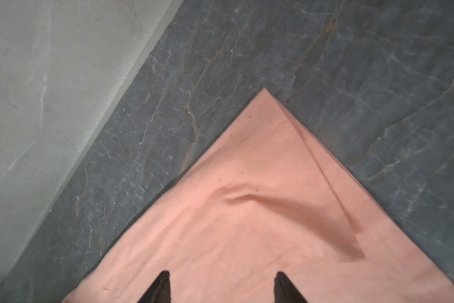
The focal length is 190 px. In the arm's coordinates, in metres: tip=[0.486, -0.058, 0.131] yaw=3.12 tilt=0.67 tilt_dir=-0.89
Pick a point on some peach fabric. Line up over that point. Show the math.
Peach fabric: at (267, 209)
Where the gripper would land: (272, 224)
Offset right in the image ≈ -0.004 m
Offset up in the image ≈ 0.015 m
Image right, in the arm's axes = (cos(yaw), sin(yaw)) = (cos(3.12), sin(3.12)) = (-1.000, 0.022)
Image up, in the arm's axes = (-sin(yaw), cos(yaw)) = (-0.022, -1.000)
Move = offset right × image right + offset up × image up = -0.004 × (-1.000, 0.022) + 0.015 × (-0.022, -1.000) = (0.004, -0.015) m
New position = tip + move = (0.486, -0.058) + (0.004, -0.015) = (0.490, -0.073) m
Distance to move = √(0.004² + (-0.015)²) = 0.016 m
Lined up before the move (within 0.02 m)? 0.016 < 0.02, so yes
